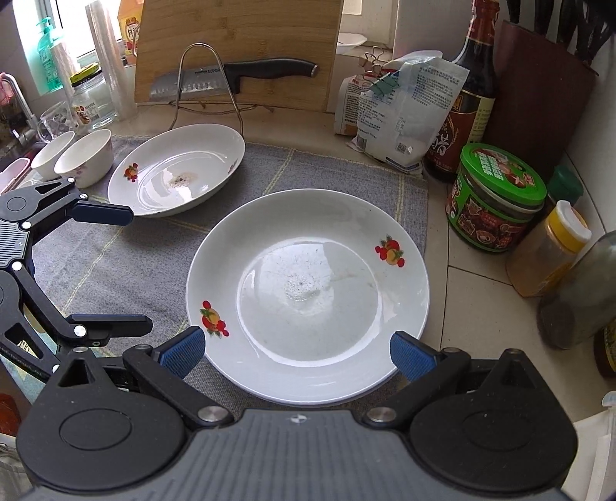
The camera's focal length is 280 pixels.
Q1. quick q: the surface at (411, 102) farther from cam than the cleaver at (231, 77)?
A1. No.

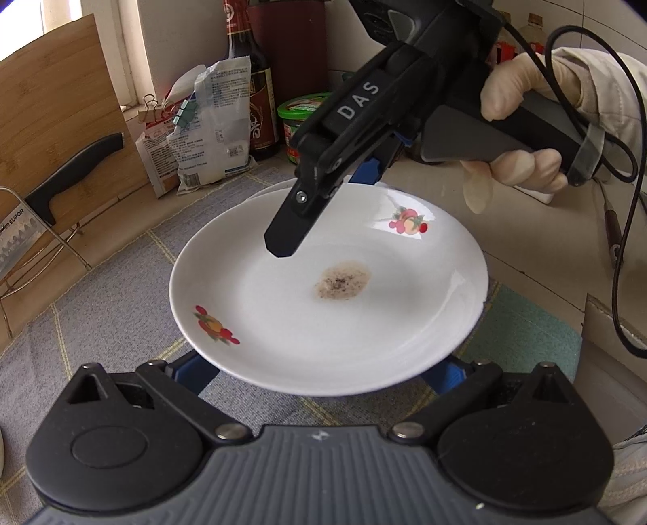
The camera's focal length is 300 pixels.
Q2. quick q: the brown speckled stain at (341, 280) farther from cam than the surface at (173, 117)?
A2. No.

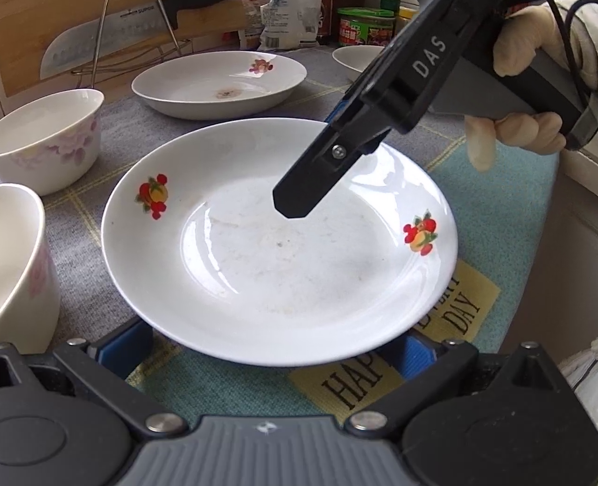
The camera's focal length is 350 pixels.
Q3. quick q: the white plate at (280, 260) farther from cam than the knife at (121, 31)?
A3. No.

